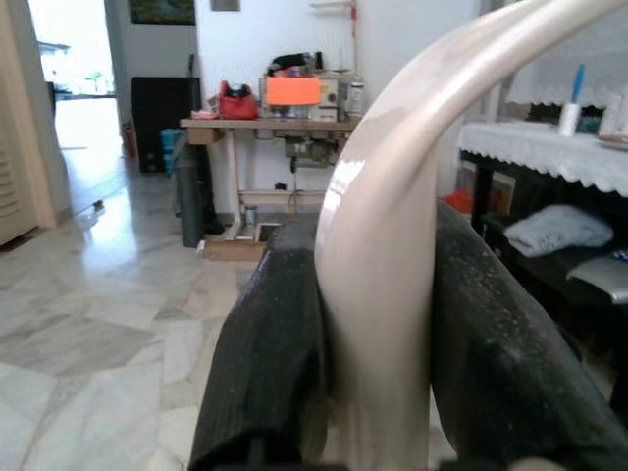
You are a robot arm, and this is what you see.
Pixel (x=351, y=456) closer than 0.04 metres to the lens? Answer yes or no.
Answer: No
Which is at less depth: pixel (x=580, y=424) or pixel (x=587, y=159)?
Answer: Pixel (x=580, y=424)
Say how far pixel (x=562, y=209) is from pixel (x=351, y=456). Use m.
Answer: About 1.196 metres
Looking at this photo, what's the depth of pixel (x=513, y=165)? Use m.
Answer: About 1.259 metres
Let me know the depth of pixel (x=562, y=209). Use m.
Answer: About 1.065 metres
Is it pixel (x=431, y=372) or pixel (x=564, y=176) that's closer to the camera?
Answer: Pixel (x=431, y=372)
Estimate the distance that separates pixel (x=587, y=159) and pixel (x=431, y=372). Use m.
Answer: About 1.130 metres
